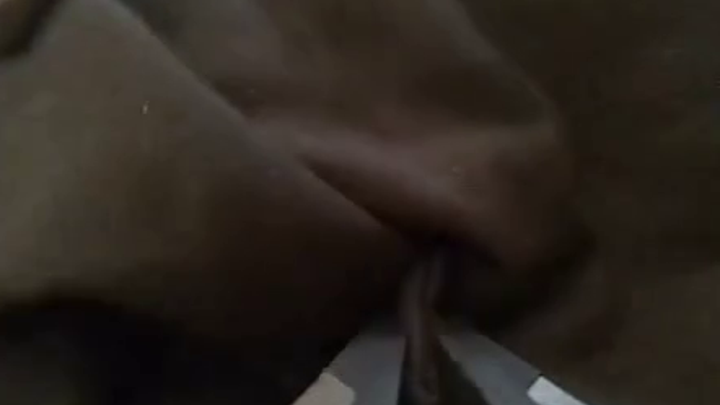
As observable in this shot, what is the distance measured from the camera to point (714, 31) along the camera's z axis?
12.8 centimetres

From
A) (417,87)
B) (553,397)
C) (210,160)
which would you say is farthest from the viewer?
(417,87)

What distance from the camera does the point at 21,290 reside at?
9.8 centimetres

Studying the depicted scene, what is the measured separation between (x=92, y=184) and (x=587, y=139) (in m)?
0.112

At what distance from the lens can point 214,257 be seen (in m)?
0.098

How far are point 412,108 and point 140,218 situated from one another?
6.1cm

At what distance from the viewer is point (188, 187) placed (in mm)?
98

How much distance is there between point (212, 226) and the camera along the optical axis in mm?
98

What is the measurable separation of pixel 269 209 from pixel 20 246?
0.163ft

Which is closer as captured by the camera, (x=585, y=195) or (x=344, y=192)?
(x=344, y=192)

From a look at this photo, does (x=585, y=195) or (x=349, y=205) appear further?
(x=585, y=195)

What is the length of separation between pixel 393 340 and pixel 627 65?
93 mm

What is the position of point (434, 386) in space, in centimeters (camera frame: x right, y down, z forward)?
(1.2, 3.0, 8.4)

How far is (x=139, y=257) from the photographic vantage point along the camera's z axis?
0.098 metres

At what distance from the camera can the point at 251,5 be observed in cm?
11.6

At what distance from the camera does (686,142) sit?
12.9cm

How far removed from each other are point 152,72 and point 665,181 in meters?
0.119

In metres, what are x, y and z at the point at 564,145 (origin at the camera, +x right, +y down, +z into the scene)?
(0.048, -0.013, 0.127)

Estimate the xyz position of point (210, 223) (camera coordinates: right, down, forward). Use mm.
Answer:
(-28, 4, 98)

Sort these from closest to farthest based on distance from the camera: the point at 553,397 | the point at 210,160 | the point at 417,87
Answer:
the point at 553,397 < the point at 210,160 < the point at 417,87

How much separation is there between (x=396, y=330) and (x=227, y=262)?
3.4cm

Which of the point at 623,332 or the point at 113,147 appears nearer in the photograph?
the point at 113,147

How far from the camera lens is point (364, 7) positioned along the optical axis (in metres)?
0.118
